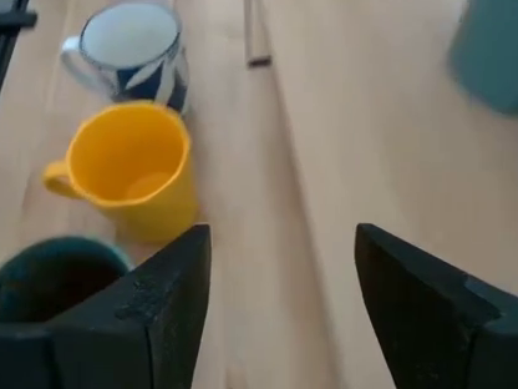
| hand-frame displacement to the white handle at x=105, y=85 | Left 13.6 centimeters, up 0.2 centimeters and forward 25.6 centimeters. |
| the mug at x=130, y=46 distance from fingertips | 30.3 centimeters. |
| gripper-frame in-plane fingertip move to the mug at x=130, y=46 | Left 11.7 centimeters and up 3.3 centimeters. |
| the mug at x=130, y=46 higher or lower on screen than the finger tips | Higher. |
